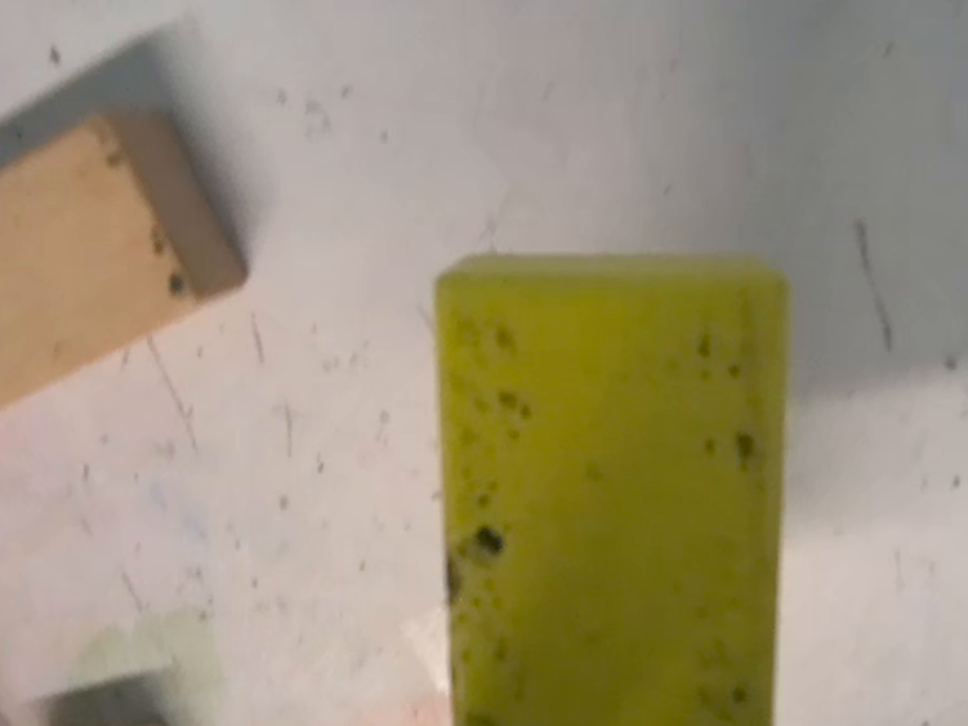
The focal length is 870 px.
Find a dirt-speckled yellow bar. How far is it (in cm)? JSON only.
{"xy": [607, 544], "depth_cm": 7.1}
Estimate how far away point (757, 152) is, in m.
0.127
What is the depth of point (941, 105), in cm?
12.2
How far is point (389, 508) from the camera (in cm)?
14.8
